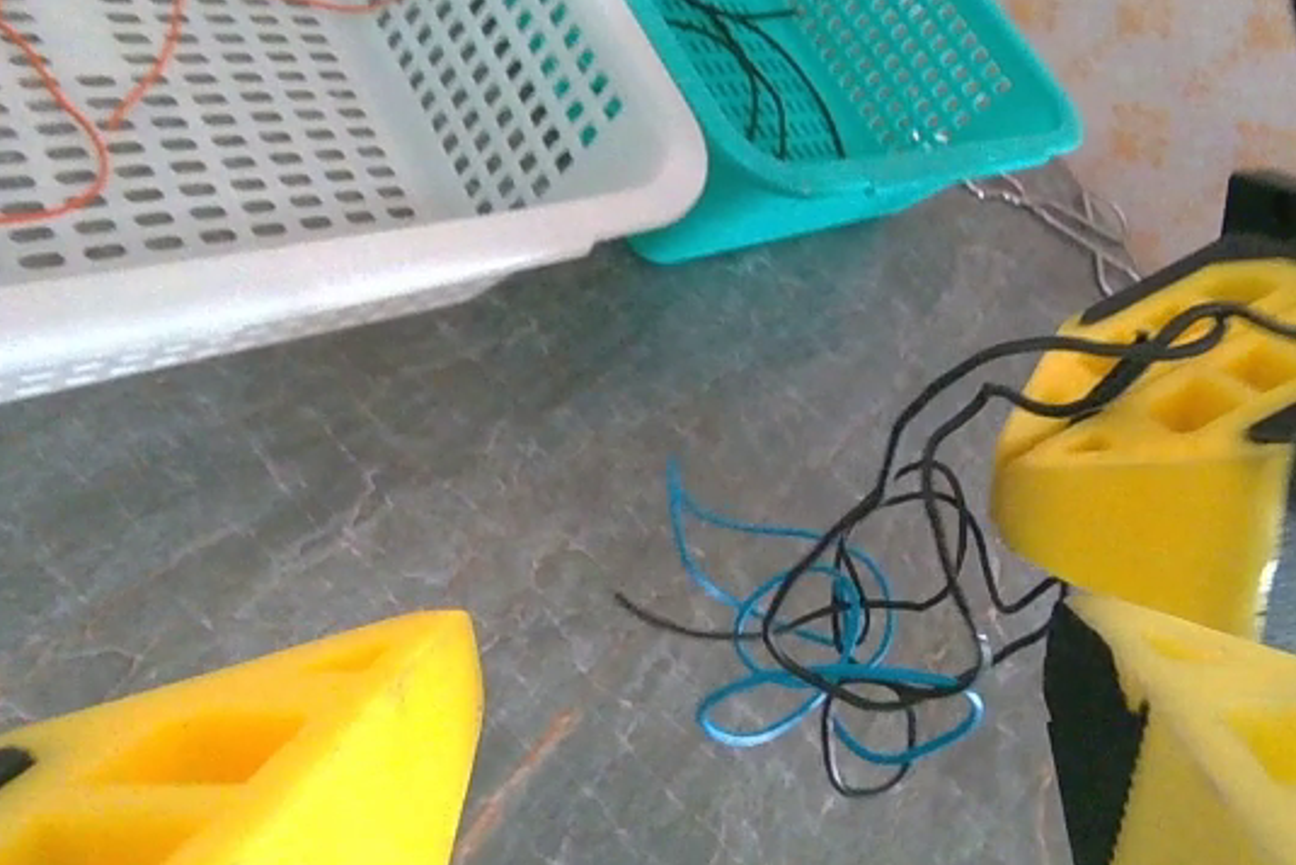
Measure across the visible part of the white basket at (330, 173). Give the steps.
Actual size ≈ 20.0 cm
Edges: (47, 59), (657, 59)
Size in pixels = 657 - 47 = 610 px
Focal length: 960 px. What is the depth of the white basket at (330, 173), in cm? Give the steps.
Depth = focal length · actual size / size in pixels = 960 · 20.0 / 610 = 31.5 cm
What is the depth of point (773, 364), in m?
0.42
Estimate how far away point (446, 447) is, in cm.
31.7
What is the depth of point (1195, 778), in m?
0.06
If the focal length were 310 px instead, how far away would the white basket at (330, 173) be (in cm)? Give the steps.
Depth = focal length · actual size / size in pixels = 310 · 20.0 / 610 = 10.2 cm
